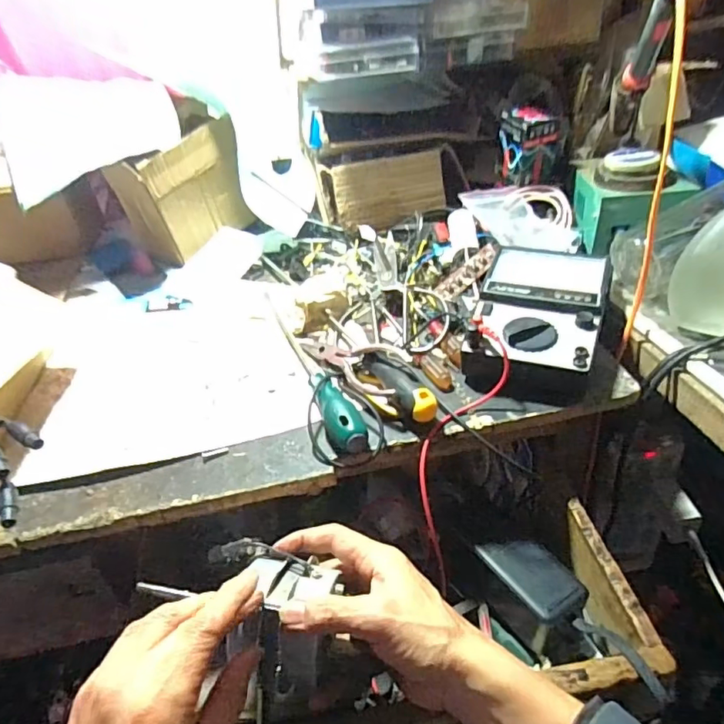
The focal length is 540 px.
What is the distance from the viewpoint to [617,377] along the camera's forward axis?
1.566 feet

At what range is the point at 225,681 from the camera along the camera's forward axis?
12.05 inches

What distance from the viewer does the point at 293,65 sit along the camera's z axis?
2.648 feet

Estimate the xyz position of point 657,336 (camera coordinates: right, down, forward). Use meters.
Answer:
(0.269, -0.023, 0.493)

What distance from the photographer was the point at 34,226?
2.385 feet

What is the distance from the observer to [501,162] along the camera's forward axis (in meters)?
0.661

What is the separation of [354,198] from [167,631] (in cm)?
52.6

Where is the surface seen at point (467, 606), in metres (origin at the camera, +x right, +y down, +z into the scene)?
(0.093, 0.217, 0.482)

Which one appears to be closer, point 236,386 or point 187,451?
point 187,451

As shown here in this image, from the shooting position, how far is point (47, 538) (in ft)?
1.362

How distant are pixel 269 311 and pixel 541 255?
0.299 meters

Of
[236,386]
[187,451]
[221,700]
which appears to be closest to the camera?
[221,700]

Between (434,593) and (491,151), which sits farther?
(491,151)

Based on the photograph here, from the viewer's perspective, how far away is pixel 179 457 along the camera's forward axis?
0.460 m

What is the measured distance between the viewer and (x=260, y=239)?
71.1 cm

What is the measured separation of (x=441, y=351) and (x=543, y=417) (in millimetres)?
115

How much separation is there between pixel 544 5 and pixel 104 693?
766 millimetres

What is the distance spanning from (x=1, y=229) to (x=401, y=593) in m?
0.707

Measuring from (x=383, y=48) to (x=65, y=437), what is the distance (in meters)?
0.502

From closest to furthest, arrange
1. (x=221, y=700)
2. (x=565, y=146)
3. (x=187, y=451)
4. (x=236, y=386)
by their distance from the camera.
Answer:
(x=221, y=700) < (x=187, y=451) < (x=236, y=386) < (x=565, y=146)

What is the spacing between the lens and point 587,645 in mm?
444

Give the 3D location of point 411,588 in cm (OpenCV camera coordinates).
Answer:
(3.3, 15.0, 35.9)

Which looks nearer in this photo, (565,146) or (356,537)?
(356,537)
